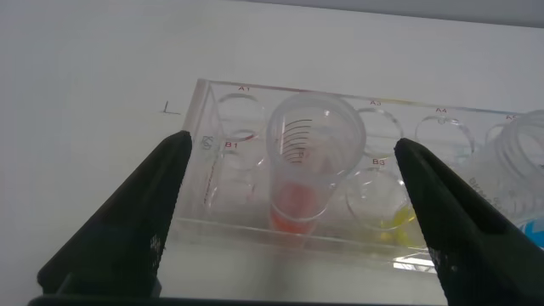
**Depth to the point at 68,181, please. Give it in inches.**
~8.2 inches

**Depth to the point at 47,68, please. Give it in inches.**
~10.3 inches

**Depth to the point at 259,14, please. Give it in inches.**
~11.7 inches

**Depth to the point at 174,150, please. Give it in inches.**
~4.0 inches

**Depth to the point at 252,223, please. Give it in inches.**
~7.5 inches

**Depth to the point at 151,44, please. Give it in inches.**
~10.9 inches

